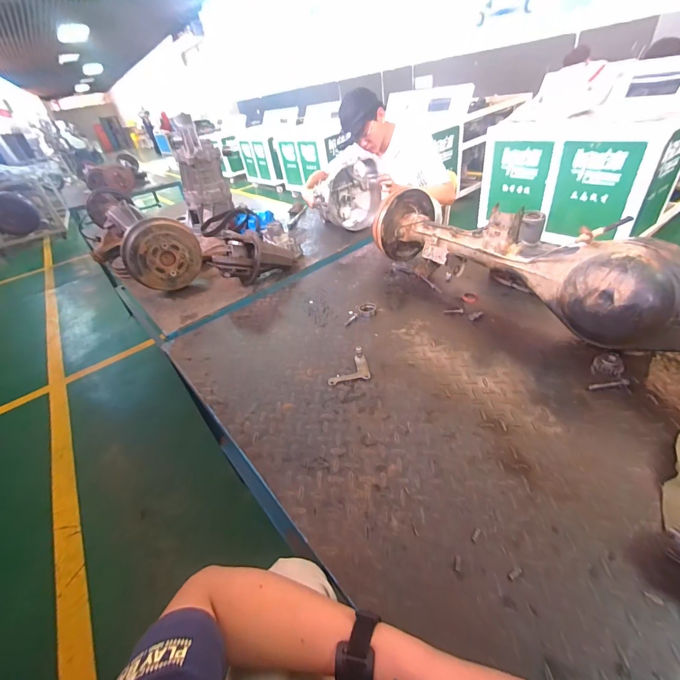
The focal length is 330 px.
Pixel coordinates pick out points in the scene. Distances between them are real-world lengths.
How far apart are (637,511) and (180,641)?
0.590 meters

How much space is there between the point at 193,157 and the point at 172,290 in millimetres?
720

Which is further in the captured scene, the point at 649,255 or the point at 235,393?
the point at 235,393

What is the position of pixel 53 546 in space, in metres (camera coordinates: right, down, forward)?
(-1.129, 0.814, 1.306)

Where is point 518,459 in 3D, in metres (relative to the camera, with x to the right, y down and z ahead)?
(0.301, 0.202, 0.559)

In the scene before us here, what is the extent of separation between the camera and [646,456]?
53.4 centimetres

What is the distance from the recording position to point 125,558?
1.203 metres

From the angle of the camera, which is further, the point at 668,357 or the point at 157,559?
the point at 157,559

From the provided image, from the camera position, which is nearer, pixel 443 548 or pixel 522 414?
pixel 443 548

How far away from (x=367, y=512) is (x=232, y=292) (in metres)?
0.913

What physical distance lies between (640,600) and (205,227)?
1.857m

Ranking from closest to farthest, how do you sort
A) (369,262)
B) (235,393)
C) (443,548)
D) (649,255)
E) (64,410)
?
(443,548)
(649,255)
(235,393)
(369,262)
(64,410)

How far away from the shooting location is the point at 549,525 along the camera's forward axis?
473 millimetres

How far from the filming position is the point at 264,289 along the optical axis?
120.1 centimetres

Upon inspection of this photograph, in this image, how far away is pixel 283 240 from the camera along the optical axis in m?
1.379

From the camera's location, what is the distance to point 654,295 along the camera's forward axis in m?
0.573

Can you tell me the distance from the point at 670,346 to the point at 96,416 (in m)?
2.441

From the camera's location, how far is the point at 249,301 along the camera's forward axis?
1.135 metres

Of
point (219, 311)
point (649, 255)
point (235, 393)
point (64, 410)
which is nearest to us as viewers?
point (649, 255)

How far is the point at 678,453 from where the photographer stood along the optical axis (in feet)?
1.685

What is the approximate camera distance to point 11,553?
134.8 centimetres

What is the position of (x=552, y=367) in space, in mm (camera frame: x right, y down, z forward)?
(467, 60, 728)

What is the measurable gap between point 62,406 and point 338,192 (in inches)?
82.63
